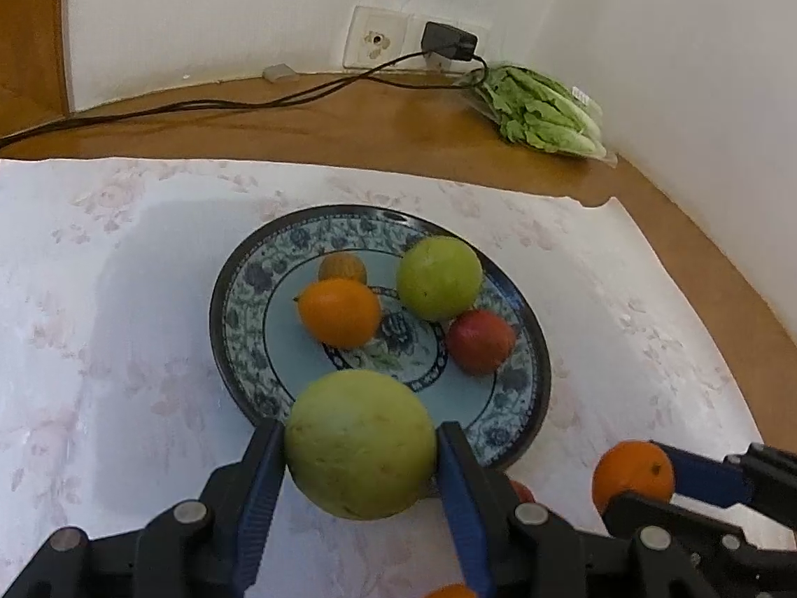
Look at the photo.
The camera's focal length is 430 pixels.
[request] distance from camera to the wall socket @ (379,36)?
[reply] 462 millimetres.
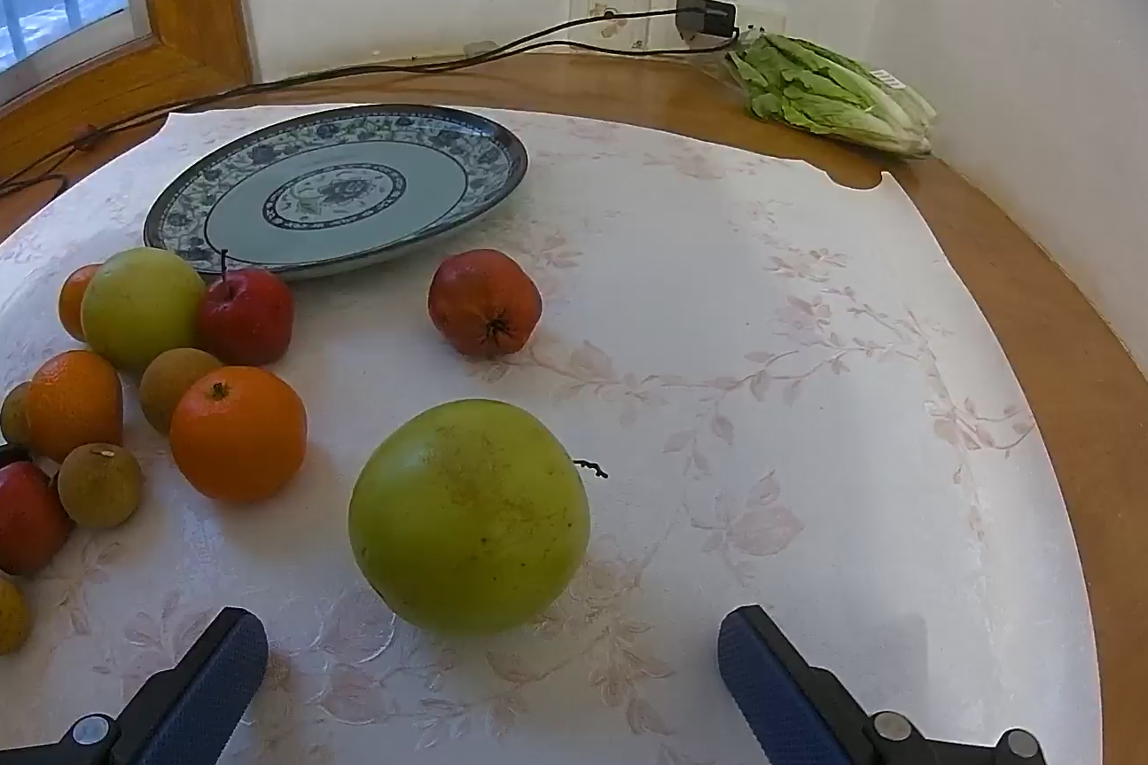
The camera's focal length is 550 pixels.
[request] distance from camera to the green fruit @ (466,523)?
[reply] 89 millimetres.
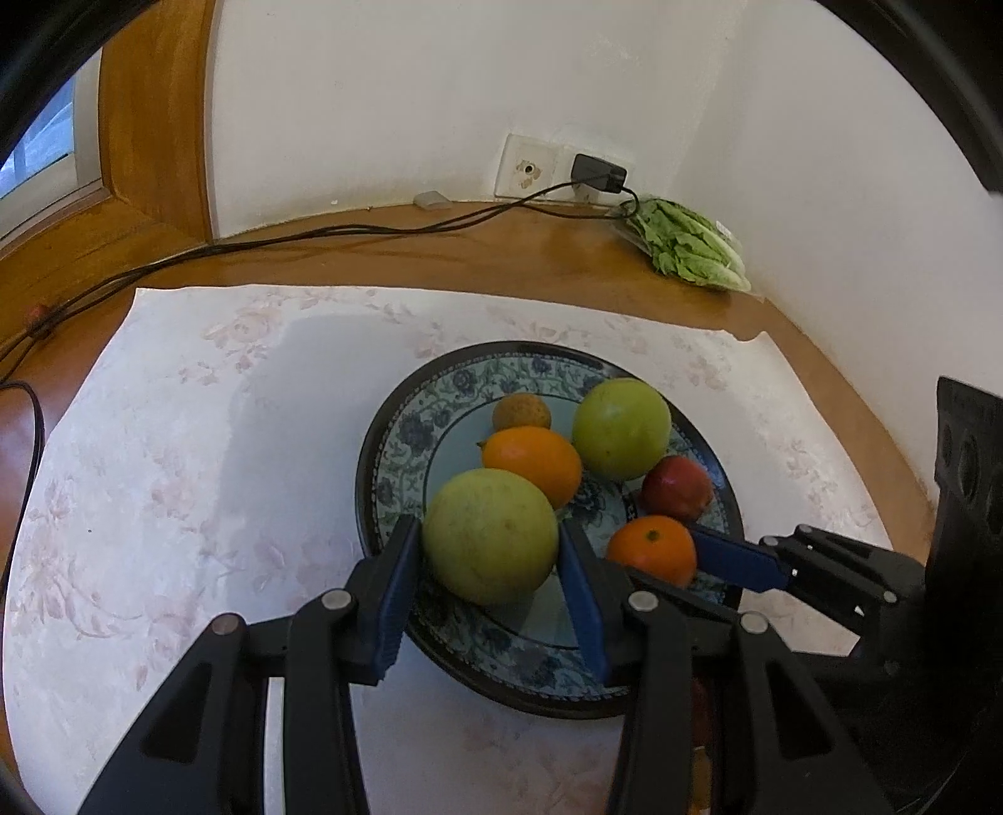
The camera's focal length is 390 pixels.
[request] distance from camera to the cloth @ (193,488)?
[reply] 125 millimetres.
